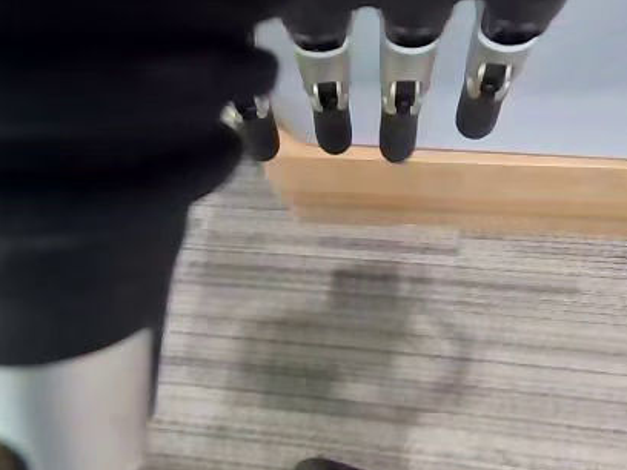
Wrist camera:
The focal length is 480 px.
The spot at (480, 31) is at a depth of 4.7 inches.
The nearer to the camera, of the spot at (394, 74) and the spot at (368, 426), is the spot at (394, 74).
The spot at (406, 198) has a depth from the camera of 21.1 inches.
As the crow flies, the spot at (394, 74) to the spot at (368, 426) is 17.7 inches.
